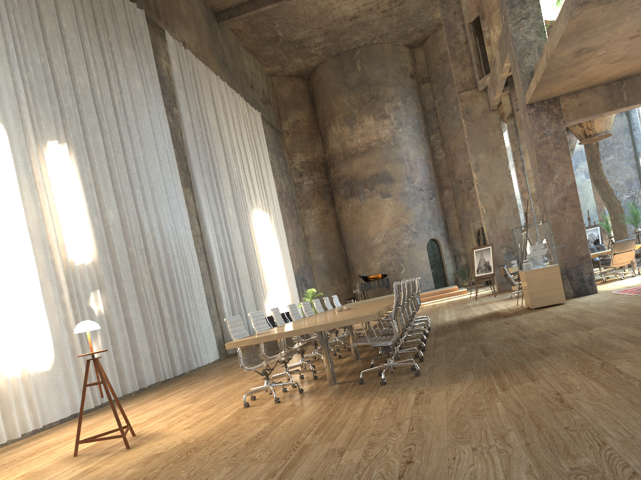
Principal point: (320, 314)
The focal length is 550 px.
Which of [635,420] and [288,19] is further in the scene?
[288,19]

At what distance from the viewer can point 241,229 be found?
16.9 metres

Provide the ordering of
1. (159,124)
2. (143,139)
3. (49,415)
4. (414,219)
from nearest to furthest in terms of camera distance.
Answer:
(49,415), (143,139), (159,124), (414,219)

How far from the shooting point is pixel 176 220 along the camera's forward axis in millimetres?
12754

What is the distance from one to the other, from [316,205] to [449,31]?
10.3 metres

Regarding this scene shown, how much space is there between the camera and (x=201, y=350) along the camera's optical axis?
1259 cm

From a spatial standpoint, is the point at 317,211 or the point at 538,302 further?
the point at 317,211

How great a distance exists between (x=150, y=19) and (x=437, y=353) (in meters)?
11.7

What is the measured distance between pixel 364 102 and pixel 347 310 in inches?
746

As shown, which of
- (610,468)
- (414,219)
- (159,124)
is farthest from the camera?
(414,219)

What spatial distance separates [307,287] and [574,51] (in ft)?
55.1

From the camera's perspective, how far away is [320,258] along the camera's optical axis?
25.9 meters

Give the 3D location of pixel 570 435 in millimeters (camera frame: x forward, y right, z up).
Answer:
(3003, 1365, -662)

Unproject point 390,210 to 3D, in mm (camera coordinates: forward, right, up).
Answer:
(24578, 3118, 4624)

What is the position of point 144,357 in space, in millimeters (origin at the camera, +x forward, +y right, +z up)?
(10316, -3293, -806)

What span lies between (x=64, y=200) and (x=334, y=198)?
18.7 metres

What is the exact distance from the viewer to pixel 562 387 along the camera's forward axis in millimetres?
4053

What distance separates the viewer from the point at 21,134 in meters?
8.28

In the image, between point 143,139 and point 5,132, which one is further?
point 143,139

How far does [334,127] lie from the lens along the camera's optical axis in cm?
2534

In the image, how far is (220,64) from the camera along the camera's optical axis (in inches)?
734

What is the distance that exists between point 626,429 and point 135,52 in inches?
509

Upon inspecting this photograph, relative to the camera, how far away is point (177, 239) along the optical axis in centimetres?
1256
